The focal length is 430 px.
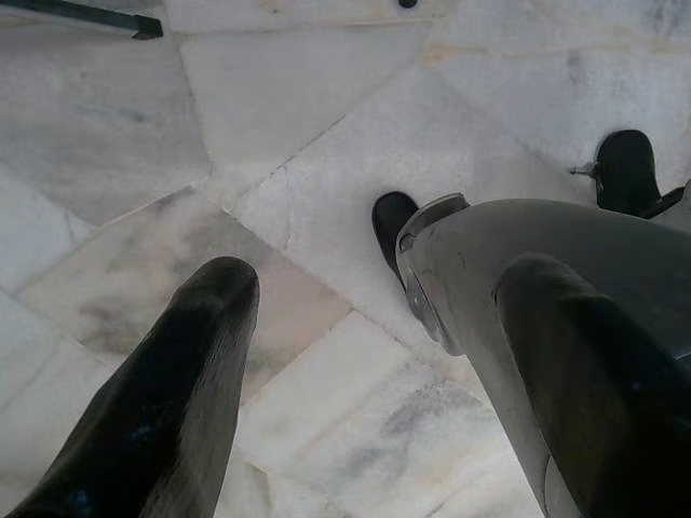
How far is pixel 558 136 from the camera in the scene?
0.576m

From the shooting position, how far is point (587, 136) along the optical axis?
0.575m

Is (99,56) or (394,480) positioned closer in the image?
(99,56)

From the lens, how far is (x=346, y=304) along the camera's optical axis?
0.617 m

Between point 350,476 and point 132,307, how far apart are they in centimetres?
41.7

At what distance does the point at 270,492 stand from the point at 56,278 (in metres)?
0.456

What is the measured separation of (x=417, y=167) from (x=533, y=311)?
518 mm

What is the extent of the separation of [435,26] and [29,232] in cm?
62.1

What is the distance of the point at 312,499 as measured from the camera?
26.88 inches

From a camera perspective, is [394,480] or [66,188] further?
[394,480]

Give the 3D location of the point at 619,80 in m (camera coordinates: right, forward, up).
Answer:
(0.346, 0.561, 0.234)

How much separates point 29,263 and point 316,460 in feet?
1.679

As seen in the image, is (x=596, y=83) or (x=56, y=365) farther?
(x=56, y=365)

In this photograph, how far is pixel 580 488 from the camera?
0.073 metres

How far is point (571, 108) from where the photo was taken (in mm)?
569

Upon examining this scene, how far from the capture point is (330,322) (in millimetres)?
622

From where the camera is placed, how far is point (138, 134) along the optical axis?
1.886 ft

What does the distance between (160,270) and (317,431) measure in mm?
332

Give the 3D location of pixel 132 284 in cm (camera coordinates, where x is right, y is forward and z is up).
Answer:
(-31.4, 61.6, -3.4)

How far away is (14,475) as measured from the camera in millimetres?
697

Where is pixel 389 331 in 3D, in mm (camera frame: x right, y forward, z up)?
(54, 623, -102)
